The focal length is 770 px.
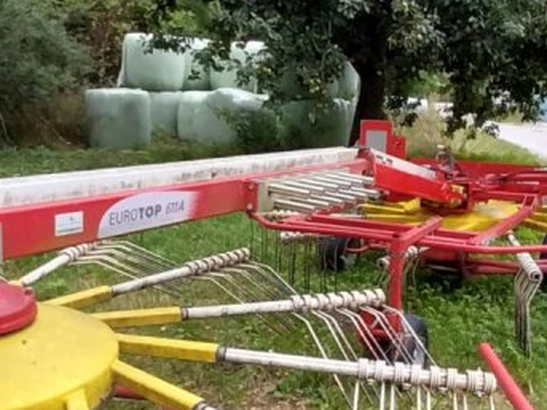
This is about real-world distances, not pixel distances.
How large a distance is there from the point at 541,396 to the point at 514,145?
584 inches

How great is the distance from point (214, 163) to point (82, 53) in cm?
1158

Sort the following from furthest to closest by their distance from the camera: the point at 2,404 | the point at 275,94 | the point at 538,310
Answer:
the point at 275,94
the point at 538,310
the point at 2,404

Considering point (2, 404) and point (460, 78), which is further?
point (460, 78)

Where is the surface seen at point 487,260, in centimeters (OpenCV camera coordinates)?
(150, 40, 541)

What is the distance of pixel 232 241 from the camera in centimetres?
647

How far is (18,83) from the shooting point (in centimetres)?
1257

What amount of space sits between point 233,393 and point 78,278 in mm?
1971

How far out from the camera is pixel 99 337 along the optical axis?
2364mm

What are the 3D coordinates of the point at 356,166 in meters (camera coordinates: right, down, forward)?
(0.46, -0.21, 4.32)

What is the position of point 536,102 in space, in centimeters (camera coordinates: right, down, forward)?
(340, -131, 1011)

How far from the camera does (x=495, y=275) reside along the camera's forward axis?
566 cm

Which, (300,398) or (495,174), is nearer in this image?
(300,398)

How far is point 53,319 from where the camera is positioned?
248 centimetres

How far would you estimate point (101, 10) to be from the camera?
54.9 feet

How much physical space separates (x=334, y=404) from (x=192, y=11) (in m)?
10.9

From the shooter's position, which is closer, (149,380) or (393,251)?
(149,380)

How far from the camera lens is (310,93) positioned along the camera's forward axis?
28.0 ft

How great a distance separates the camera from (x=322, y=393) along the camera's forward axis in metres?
3.52

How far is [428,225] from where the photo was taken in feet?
12.7

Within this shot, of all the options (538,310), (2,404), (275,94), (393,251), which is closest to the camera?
(2,404)

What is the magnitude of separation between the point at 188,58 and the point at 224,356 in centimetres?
1358

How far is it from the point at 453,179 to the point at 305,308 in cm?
253
